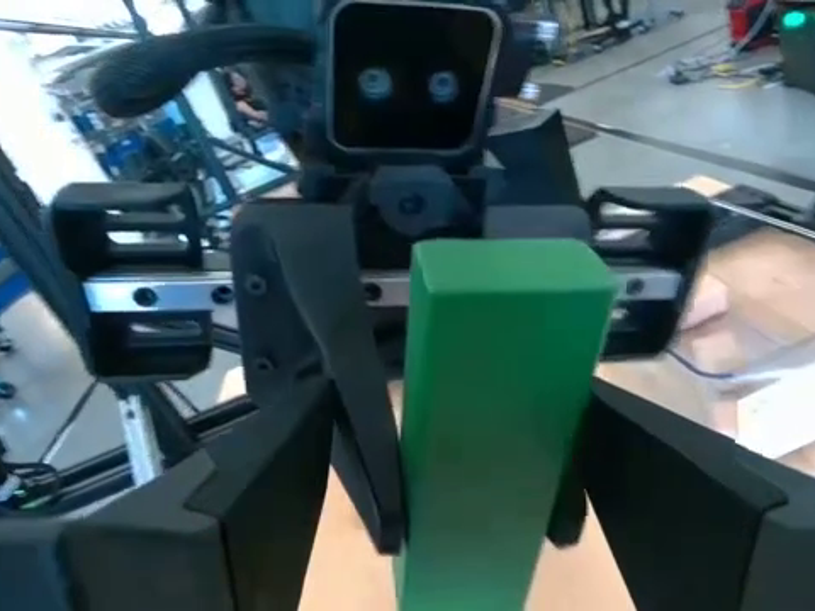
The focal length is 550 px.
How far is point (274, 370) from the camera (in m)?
0.14
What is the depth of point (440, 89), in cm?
15.3
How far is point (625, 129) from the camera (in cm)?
350.2
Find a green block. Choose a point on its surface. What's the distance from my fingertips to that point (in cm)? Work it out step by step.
Where the fingertips would meet: at (460, 393), depth ≈ 10.9 cm
Green block: at (508, 296), depth ≈ 7.7 cm
Forward = object depth - fingertip depth = 7.7 - 10.9 = -3.2 cm
Right of the fingertips ≈ 0.4 cm
Down from the fingertips ≈ -1.9 cm
Distance = sqrt(forward^2 + right^2 + down^2) = sqrt((-3.2)^2 + 0.4^2 + (-1.9)^2) = 3.7 cm
